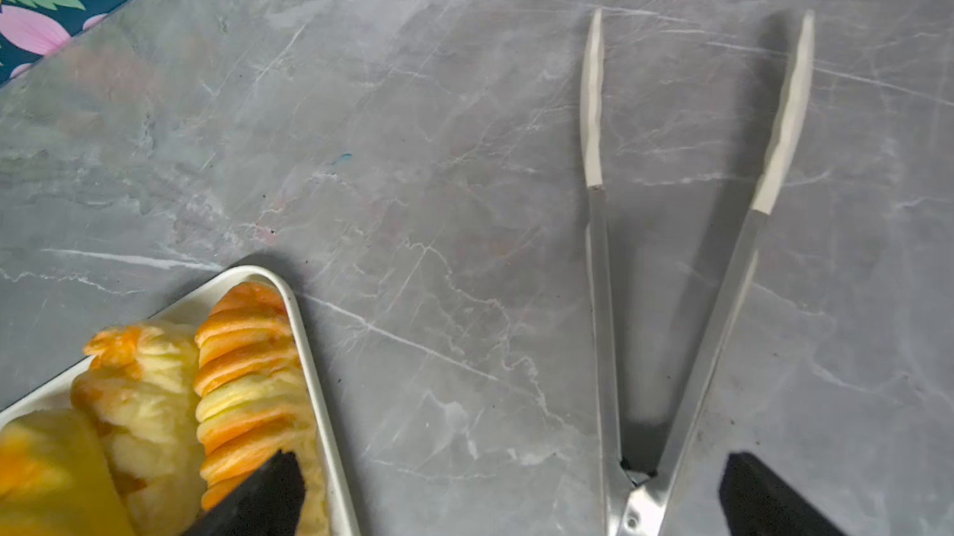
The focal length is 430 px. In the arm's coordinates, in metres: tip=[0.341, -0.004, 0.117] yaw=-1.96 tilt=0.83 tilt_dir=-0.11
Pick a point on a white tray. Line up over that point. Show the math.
White tray: pixel (188, 311)
Going straight down, the gripper lands at: (571, 428)
Gap right in the picture ≈ -0.210 m
Gap up in the picture ≈ 0.053 m
Picture right, in the arm's axes = (cos(yaw), sin(yaw)) = (cos(-1.96), sin(-1.96)) = (-0.379, -0.925)
Picture up, in the arm's axes = (-sin(yaw), cos(yaw)) = (0.925, -0.379)
Move = gap right · picture right + gap up · picture up = -0.210 · (-0.379, -0.925) + 0.053 · (0.925, -0.379) = (0.129, 0.174) m
Goal = tip + move = (0.341, -0.004) + (0.129, 0.174) = (0.470, 0.170) m
Distance to move = √(0.129² + 0.174²) = 0.217 m
Already lined up (within 0.02 m)? 0.217 ≥ 0.02, so no
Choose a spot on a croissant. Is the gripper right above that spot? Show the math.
Croissant: pixel (132, 391)
Going straight down, the gripper lands at: (571, 428)
Gap right in the picture ≈ -0.196 m
Gap up in the picture ≈ 0.015 m
Picture right, in the arm's axes = (cos(yaw), sin(yaw)) = (cos(-1.96), sin(-1.96)) = (-0.379, -0.925)
Picture up, in the arm's axes = (-sin(yaw), cos(yaw)) = (0.925, -0.379)
Move = gap right · picture right + gap up · picture up = -0.196 · (-0.379, -0.925) + 0.015 · (0.925, -0.379) = (0.088, 0.176) m
Goal = tip + move = (0.341, -0.004) + (0.088, 0.176) = (0.429, 0.172) m
Distance to move = √(0.088² + 0.176²) = 0.197 m
Lined up (within 0.02 m)? 0.197 ≥ 0.02, so no
